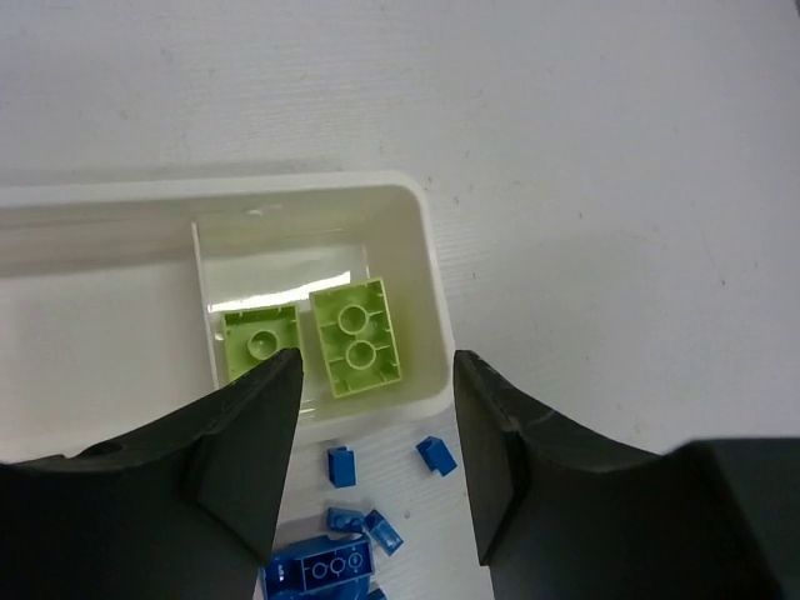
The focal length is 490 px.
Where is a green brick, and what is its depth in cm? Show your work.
Location: (351, 313)
Opposite edges: (345, 286), (368, 389)
Apparent span = √((368 - 345)² + (389 - 286)²) = 106 px
Actual span ≈ 4.7 cm
Distance from the camera = focal length × actual span / apparent span = 490 × 4.7 / 106 = 21.7 cm
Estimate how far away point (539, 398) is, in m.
0.276
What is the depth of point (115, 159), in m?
0.220
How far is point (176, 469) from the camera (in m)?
0.067
